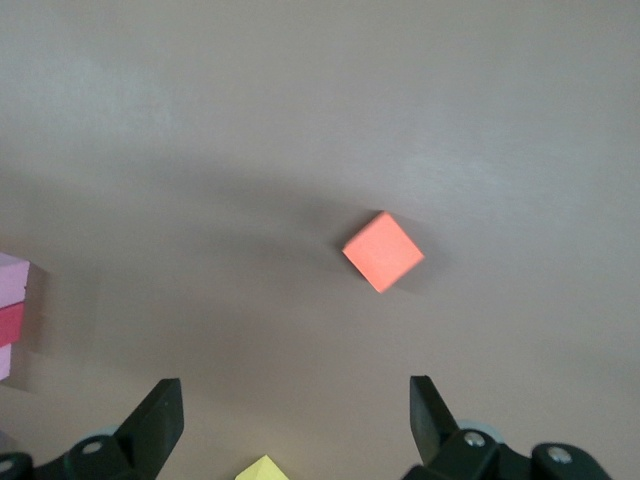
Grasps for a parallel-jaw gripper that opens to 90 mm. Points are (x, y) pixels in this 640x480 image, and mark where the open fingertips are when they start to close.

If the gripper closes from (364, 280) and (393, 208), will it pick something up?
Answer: Yes

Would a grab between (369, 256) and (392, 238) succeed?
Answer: No

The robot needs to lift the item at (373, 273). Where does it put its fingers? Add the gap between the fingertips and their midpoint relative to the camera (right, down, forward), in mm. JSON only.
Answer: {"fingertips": [[354, 271], [411, 223]], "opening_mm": 83, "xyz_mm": [67, 7, 437]}

